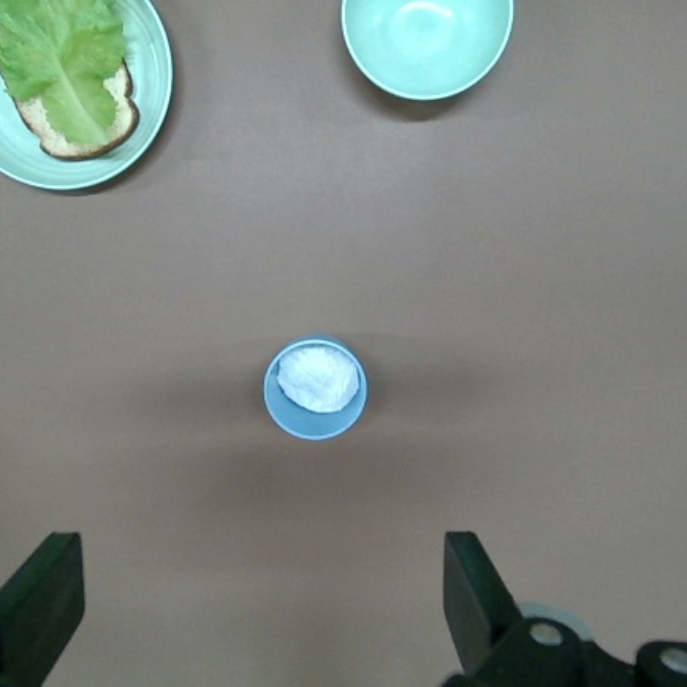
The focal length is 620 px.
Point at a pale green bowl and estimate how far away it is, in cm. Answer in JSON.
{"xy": [428, 2], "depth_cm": 52.2}
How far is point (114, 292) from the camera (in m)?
0.569
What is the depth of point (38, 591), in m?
0.125
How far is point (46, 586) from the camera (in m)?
0.130
